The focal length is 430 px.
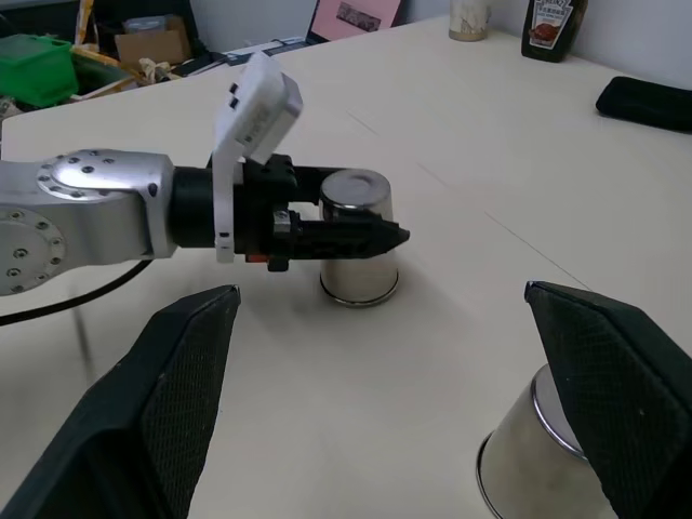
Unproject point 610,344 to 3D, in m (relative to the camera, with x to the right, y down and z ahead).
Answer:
(0.045, 0.014, 0.071)

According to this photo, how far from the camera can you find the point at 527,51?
2.133 ft

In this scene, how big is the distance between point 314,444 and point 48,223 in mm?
181

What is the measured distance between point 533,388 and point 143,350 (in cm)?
16.1

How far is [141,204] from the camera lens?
0.749 feet

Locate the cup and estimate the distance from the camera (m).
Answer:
(360, 279), 0.306 m

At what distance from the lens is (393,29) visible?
788 mm

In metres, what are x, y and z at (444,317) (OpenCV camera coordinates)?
(0.073, 0.041, 0.300)

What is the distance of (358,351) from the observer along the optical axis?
28.2 centimetres

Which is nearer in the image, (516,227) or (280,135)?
(280,135)

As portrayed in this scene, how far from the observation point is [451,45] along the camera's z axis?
0.715m

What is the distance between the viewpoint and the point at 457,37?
2.377 feet

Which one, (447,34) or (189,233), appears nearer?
(189,233)

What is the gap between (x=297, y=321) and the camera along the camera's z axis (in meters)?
0.301

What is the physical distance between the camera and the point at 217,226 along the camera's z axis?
0.236 m

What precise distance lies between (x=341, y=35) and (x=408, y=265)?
0.874 meters

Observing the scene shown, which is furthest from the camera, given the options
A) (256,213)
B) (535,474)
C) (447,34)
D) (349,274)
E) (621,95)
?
(447,34)

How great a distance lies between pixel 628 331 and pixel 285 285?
0.271 metres
